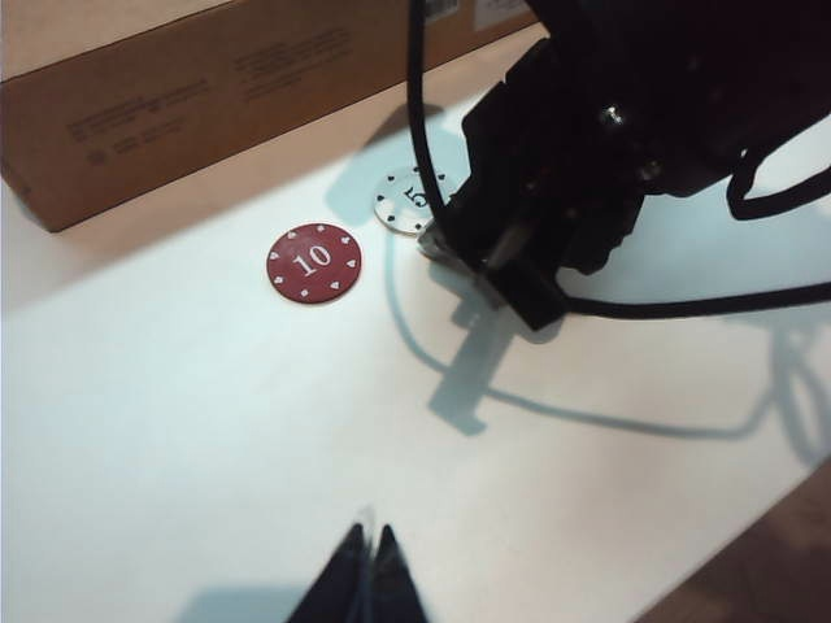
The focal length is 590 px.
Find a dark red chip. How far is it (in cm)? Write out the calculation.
Pixel: (313, 265)
Opposite edges: (266, 263), (360, 263)
Span in pixels = 360 - 266 = 94 px
Real span: about 3.8 cm
Depth = focal length * real span / span in pixels = 590 * 3.8 / 94 = 23.9 cm
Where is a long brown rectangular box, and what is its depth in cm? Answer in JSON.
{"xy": [122, 117], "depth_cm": 23.3}
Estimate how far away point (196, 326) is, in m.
0.230
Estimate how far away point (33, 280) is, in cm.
24.1
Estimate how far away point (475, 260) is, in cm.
21.3
